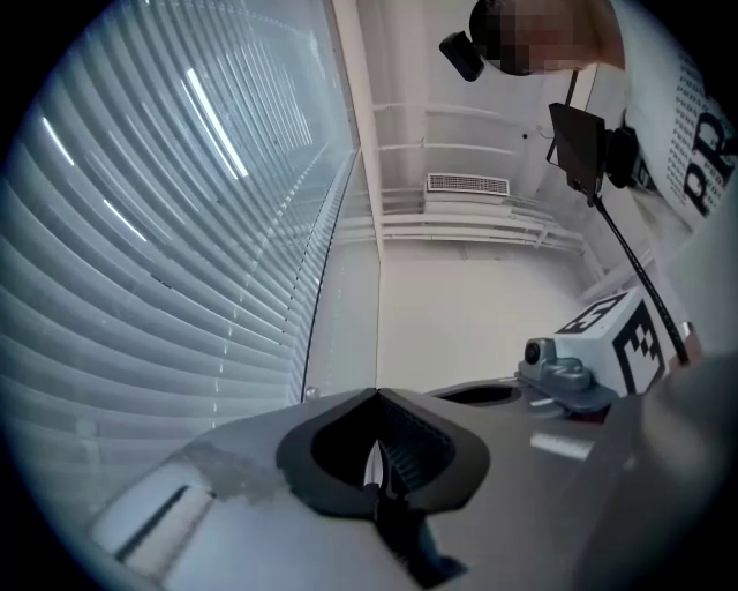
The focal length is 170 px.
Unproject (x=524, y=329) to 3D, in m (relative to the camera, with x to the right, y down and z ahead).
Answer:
(1.764, 0.385, 1.619)

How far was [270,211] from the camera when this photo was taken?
0.809 ft

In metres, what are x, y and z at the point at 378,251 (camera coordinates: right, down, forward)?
(0.076, -0.477, 1.793)

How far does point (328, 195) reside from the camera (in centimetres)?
48.1

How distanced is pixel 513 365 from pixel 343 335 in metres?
1.90

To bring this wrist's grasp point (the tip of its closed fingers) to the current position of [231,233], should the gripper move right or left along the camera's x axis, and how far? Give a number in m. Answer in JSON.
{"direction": "left", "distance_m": 0.183}

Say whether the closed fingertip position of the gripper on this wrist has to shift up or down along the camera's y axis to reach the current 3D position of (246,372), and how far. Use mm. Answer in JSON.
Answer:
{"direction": "down", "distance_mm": 47}

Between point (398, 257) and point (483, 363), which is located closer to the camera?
point (483, 363)

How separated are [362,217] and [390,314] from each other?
1.05 meters

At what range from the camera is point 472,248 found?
7.241 ft

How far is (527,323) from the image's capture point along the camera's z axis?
5.396ft

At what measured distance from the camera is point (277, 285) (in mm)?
272

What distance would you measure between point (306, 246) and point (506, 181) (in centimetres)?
227.2

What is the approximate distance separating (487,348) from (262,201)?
79.69 inches

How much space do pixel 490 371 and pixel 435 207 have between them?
1812mm

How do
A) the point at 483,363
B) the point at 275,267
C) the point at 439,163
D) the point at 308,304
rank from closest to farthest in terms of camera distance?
the point at 275,267
the point at 308,304
the point at 483,363
the point at 439,163

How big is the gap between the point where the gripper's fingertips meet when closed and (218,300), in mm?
195

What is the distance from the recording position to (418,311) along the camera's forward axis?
1.78 metres

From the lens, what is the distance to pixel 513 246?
7.311 ft

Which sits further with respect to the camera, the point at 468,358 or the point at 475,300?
the point at 475,300

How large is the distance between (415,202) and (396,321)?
58.82 inches

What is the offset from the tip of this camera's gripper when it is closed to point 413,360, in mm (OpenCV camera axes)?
(383, 549, 1438)

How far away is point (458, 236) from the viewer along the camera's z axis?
1884mm

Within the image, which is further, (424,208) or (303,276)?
(424,208)

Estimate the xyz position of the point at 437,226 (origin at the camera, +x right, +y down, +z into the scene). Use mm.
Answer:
(756, -797, 1845)

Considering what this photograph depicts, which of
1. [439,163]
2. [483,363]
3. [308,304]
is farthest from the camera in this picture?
[439,163]

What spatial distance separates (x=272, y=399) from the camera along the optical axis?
0.761 feet
